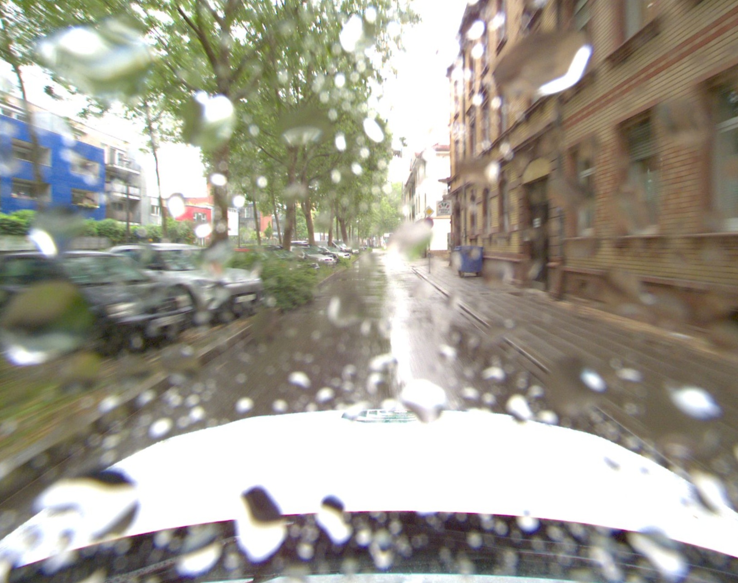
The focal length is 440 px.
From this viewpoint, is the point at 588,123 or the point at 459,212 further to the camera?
the point at 459,212

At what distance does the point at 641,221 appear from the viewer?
26.2 ft

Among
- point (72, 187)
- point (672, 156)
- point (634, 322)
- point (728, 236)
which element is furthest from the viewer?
point (72, 187)

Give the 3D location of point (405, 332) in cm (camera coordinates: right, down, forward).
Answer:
(62, 65, 763)

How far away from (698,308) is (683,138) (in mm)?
2416

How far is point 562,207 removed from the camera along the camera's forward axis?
398 inches

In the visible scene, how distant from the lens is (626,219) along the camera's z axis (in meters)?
8.04

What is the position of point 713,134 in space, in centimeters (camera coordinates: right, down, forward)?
(476, -214, 586)

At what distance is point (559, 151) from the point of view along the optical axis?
10335mm

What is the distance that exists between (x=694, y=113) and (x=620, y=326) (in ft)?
10.8

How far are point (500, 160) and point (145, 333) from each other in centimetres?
1262

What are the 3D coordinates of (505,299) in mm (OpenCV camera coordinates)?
(3375, 165, 10912)

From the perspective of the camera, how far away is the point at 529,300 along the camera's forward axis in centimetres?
1066

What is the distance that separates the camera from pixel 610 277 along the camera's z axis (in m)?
8.48

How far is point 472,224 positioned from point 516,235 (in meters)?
6.99

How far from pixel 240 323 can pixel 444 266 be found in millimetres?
19193

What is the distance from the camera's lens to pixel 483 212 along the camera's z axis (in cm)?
1849

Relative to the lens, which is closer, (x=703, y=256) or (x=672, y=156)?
(x=703, y=256)

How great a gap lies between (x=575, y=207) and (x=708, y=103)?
4.34m

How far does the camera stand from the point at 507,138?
47.8 feet

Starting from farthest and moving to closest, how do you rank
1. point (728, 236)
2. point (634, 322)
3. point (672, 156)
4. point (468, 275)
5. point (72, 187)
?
point (72, 187), point (468, 275), point (634, 322), point (672, 156), point (728, 236)

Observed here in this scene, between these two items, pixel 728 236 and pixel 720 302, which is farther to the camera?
pixel 720 302

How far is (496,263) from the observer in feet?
54.3
